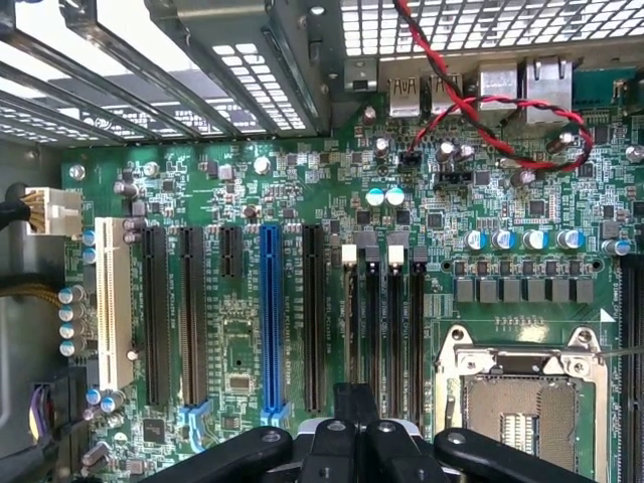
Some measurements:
**What is the depth value of the CPU socket seen at (x=522, y=404) in inches? A rough figure will do. Digits only.**
7

**Please tell me the depth of pixel (x=166, y=176) as seen from the camera. Use inches. A rough figure will do. Digits only.**
8

**Estimate depth: pixel (x=476, y=144). Use inches. A rough figure will do. Digits only.**
7

**What is the distance between the camera and pixel (x=272, y=230) in inches? A rough figure will do. Digits only.**
7

**pixel (x=40, y=393) further than 3.9 inches from cam
Answer yes or no.**
Yes.

